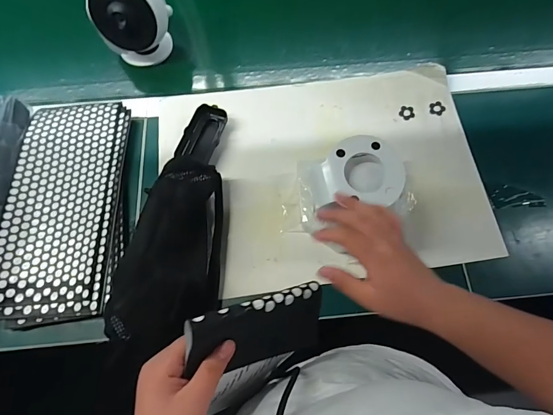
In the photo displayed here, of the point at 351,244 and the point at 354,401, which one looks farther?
the point at 351,244

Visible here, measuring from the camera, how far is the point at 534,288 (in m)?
0.468

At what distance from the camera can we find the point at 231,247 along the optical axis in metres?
0.515

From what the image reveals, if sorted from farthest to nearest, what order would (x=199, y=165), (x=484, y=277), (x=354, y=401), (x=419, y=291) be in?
(x=484, y=277), (x=199, y=165), (x=419, y=291), (x=354, y=401)

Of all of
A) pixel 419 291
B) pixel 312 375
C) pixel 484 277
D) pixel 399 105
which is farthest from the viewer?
pixel 399 105

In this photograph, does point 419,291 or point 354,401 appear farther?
point 419,291

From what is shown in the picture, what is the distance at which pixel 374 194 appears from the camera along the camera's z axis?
1.297 ft

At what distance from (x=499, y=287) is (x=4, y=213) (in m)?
0.717

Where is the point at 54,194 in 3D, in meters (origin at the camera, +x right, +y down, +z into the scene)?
(-0.325, -0.019, 0.544)

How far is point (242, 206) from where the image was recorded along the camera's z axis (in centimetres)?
53.4

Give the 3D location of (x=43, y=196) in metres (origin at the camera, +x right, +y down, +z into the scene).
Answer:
(-0.339, -0.017, 0.542)

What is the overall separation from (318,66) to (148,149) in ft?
1.079

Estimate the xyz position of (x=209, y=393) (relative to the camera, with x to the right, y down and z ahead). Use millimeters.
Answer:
(-54, 155, 297)

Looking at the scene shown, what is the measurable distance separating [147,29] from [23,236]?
0.369 metres

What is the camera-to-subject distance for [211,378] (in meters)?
0.299

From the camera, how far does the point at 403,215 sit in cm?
47.1

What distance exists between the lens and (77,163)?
562mm

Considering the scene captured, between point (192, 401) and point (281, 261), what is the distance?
0.240 metres

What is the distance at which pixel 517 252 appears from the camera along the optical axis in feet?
1.599

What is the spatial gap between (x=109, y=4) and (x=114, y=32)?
0.042 m

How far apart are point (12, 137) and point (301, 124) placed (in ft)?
1.448

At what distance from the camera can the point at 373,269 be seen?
0.993 ft

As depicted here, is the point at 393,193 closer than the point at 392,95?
Yes
